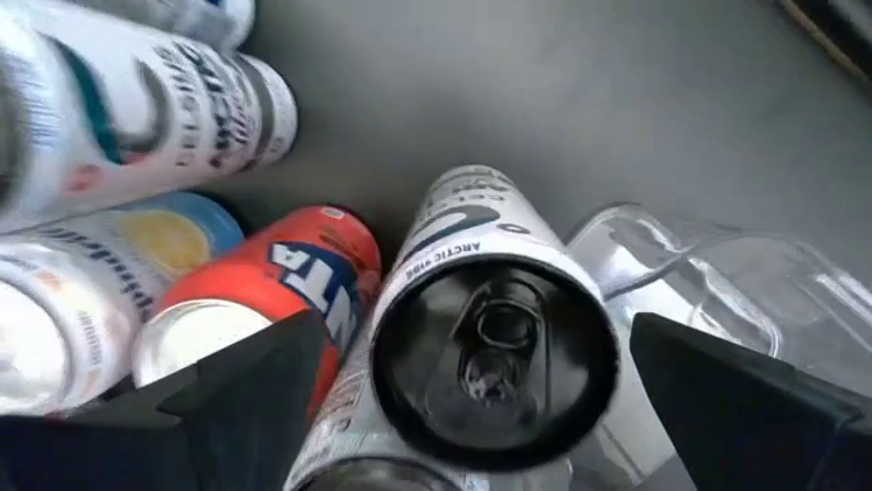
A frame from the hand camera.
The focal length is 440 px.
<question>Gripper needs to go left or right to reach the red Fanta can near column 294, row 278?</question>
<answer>left</answer>
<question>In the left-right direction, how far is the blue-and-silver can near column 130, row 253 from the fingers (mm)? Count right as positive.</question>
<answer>-128</answer>
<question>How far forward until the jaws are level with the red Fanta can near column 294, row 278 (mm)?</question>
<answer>48</answer>
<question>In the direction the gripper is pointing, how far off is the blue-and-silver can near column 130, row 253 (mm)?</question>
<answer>61</answer>
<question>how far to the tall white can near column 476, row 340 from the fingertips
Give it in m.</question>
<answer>0.010</answer>
